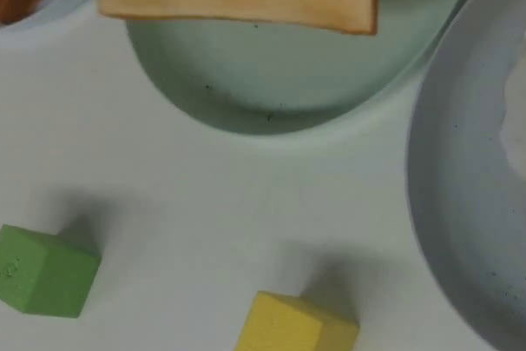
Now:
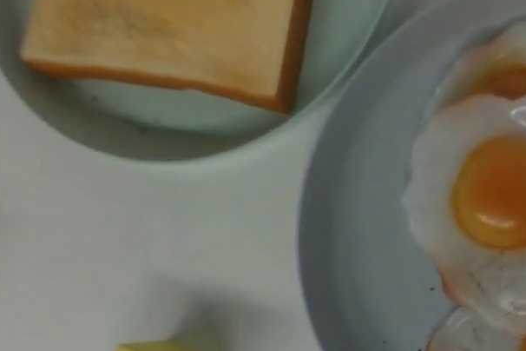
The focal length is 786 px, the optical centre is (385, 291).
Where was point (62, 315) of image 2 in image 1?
[207, 286]
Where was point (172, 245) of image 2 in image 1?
[297, 212]
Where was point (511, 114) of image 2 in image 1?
out of view
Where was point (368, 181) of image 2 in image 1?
[467, 129]
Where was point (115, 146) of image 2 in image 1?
[244, 128]
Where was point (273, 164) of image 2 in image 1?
[381, 129]
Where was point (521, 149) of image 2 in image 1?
out of view
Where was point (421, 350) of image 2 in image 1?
out of view
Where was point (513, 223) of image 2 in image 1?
out of view
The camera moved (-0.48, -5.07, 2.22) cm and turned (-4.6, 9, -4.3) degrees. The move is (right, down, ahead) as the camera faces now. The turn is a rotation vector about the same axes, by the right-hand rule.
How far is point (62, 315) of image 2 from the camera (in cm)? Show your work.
Match in image 1: (207, 286)
Lens distortion: small
Corrected for the turn = (207, 286) rotated by (4.6, -9, 4.3) degrees = (74, 202)
Disparity in y = 202 − 315 = -113 px
Pixels from centre = 202 − 291 = -89 px
Depth = (focal length × move down − pixels from centre × move ahead) ÷ disparity = (786 × (-5.07) − (-89) × 2.22) ÷ (-113) = (-3985.02 − (-197.58)) ÷ (-113) = -3787.44 ÷ (-113) = 33.5 cm
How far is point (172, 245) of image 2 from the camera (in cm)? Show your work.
Match in image 1: (297, 212)
Lens distortion: small
Corrected for the turn = (297, 212) rotated by (4.6, -9, 4.3) degrees = (176, 133)
Disparity in y = 133 − 245 = -112 px
Pixels from centre = 133 − 291 = -158 px
Depth = (focal length × move down − pixels from centre × move ahead) ÷ disparity = (786 × (-5.07) − (-158) × 2.22) ÷ (-112) = (-3985.02 − (-350.76)) ÷ (-112) = -3634.26 ÷ (-112) = 32.4 cm
